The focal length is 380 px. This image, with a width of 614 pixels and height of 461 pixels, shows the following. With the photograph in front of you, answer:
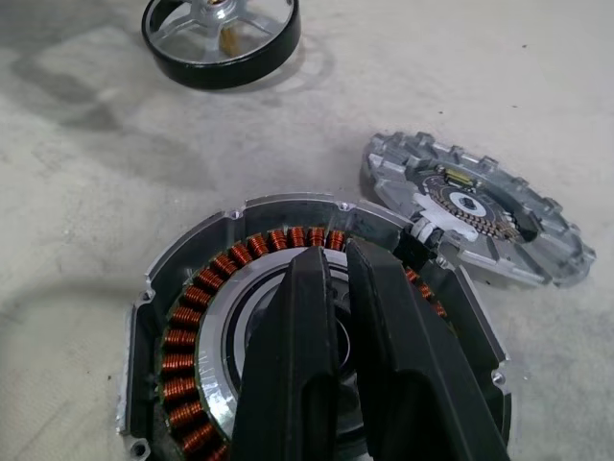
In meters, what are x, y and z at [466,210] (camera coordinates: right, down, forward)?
(0.065, -0.008, 0.149)

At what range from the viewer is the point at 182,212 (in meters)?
0.15

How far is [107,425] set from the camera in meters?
0.10

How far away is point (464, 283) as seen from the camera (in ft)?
0.37

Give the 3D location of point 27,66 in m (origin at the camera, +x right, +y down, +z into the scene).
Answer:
(-0.150, -0.089, 0.201)

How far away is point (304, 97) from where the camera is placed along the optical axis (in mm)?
211

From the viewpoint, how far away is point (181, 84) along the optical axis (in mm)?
203

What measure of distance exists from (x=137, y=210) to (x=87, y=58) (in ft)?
0.40

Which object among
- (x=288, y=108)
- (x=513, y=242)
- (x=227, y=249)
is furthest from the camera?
(x=288, y=108)

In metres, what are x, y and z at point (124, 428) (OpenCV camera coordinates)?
(-0.045, 0.050, 0.093)

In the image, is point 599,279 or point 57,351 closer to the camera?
point 57,351

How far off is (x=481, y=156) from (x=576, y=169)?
5.3 cm

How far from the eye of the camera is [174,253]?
113 millimetres

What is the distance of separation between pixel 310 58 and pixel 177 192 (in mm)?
134

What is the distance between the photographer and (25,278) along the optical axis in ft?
0.43

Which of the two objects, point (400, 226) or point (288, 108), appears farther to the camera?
point (288, 108)

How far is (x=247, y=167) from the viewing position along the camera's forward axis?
0.570 ft

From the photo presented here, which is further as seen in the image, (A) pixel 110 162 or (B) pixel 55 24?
(B) pixel 55 24

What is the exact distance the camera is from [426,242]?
0.386ft

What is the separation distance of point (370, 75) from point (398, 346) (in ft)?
0.69

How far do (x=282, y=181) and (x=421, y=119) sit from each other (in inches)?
3.75

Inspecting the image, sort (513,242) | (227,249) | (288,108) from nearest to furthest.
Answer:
(227,249), (513,242), (288,108)

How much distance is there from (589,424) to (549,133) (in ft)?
0.53
